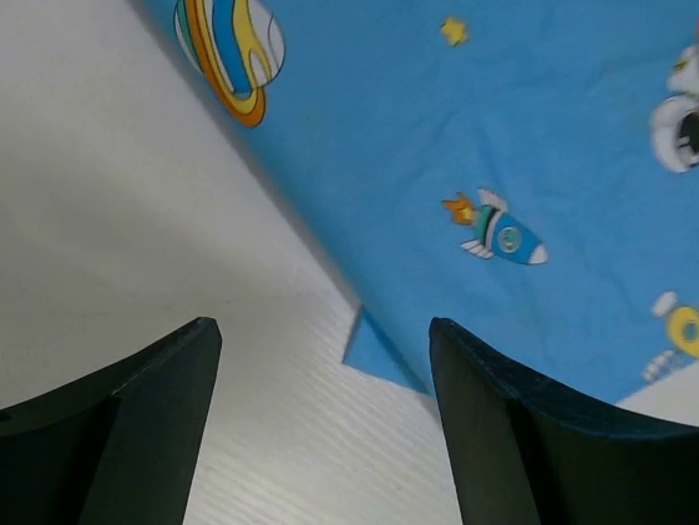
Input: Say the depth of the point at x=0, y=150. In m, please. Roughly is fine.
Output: Depth: 0.17 m.
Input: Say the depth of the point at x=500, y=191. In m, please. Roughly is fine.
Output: Depth: 0.21 m.
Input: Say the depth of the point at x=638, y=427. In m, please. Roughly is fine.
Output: Depth: 0.07 m.
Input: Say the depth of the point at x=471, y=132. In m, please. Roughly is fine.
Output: Depth: 0.21 m.
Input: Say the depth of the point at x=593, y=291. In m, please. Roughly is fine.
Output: Depth: 0.22 m.
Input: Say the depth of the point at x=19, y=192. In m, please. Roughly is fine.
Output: Depth: 0.17 m.
